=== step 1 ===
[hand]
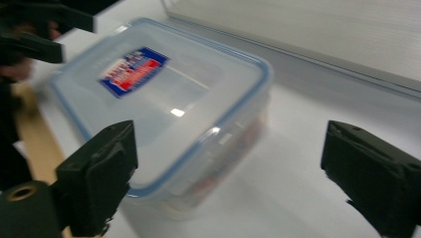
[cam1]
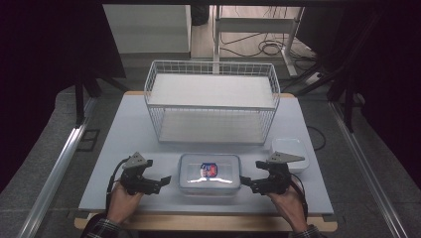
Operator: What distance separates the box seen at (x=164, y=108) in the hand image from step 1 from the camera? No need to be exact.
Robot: around 6 inches
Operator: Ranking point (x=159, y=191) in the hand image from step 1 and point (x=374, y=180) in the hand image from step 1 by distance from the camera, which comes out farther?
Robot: point (x=159, y=191) in the hand image from step 1
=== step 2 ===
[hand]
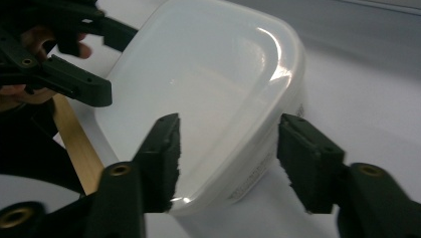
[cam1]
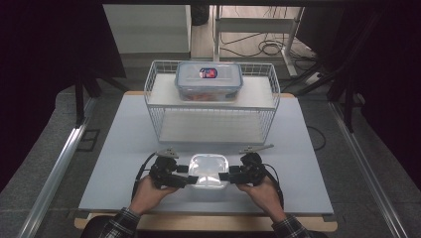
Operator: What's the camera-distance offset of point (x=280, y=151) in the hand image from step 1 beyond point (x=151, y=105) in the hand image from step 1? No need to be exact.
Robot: around 1 inch
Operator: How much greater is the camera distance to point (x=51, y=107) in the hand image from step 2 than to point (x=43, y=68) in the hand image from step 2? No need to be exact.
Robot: around 8 inches
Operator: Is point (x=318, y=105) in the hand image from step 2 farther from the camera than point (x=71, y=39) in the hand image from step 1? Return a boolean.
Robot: false
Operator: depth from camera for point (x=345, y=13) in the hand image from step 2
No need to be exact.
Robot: around 7 inches
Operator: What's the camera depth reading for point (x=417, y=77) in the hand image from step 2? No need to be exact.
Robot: around 5 inches
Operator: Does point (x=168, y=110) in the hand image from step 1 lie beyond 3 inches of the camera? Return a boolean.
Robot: true
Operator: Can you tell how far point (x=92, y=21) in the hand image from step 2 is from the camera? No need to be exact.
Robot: around 7 inches
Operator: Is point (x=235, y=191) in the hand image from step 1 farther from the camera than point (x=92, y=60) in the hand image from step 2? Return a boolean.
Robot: false
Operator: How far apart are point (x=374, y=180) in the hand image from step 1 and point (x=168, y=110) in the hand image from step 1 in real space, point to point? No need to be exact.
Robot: around 5 inches
